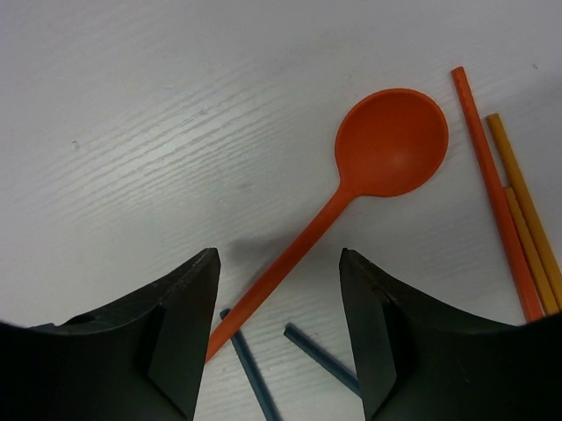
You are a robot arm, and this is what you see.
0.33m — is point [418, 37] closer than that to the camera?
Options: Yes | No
Yes
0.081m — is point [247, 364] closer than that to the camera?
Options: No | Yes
No
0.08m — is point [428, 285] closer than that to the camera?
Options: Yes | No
No
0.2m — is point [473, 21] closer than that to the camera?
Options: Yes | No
Yes
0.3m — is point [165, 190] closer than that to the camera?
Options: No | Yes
Yes
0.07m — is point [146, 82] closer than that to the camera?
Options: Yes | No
No
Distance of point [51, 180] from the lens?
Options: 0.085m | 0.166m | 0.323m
0.166m
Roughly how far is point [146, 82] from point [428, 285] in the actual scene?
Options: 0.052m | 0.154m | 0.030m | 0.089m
0.154m
